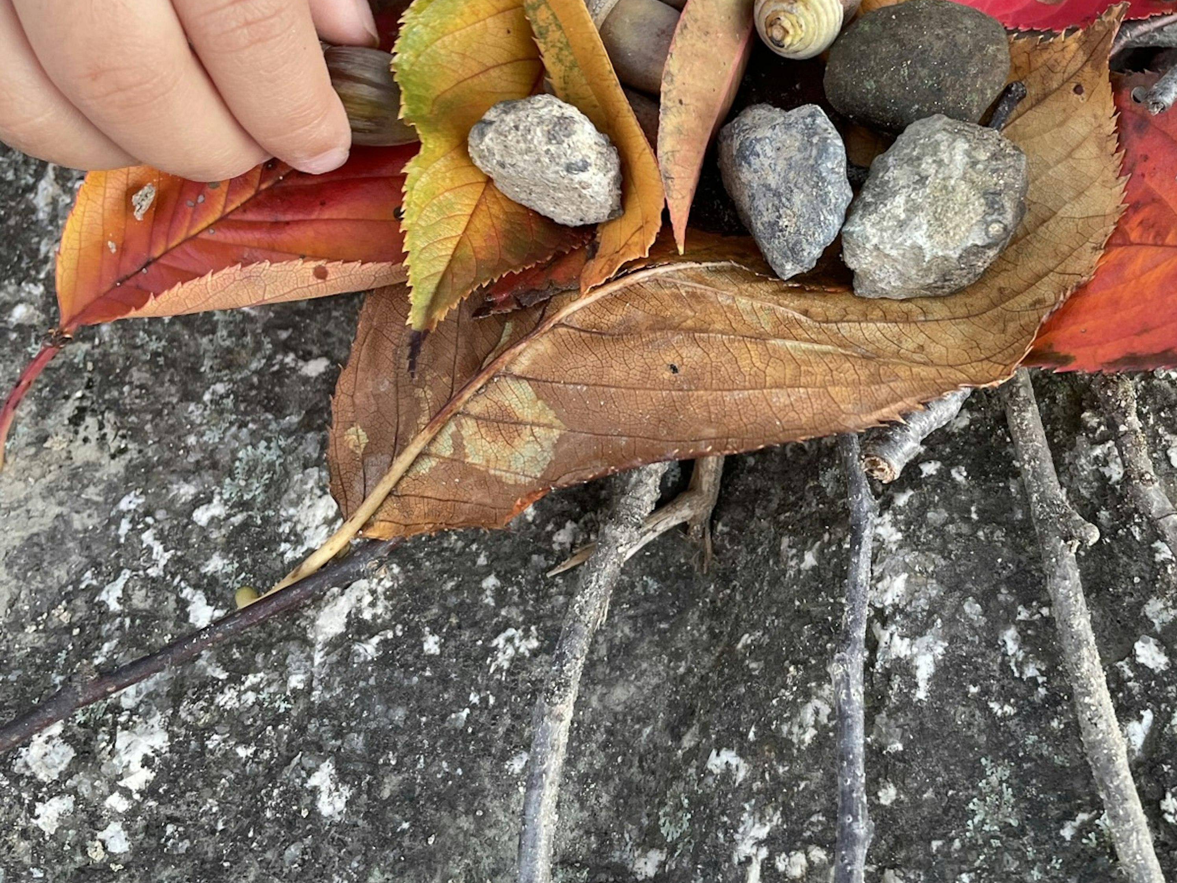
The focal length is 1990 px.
- real distance the autumn leaf located at column 718, row 345 to the gray pebble located at column 935, row 210: 3.0cm.
- camera-to-pixel column 913, row 572 distance: 25.0cm.
- pixel column 448, row 25 depth value: 23.0cm.
- est. distance pixel column 122, row 187 to the dark round stone located at column 917, row 65: 10.3cm.
- the autumn leaf located at column 718, row 345 distance from viewpoint: 23.2cm.
